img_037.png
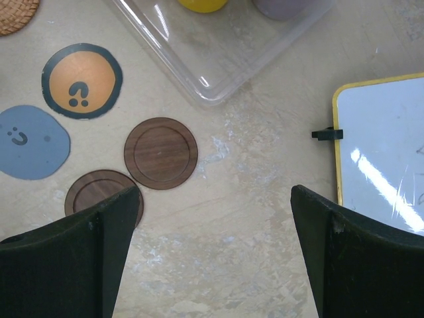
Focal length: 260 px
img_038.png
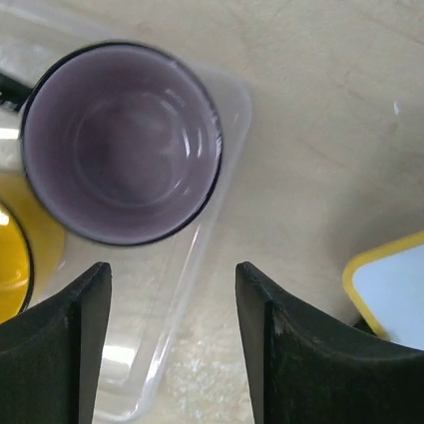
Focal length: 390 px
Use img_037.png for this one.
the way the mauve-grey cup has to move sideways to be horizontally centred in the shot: left.
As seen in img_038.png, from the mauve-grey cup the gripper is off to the right.
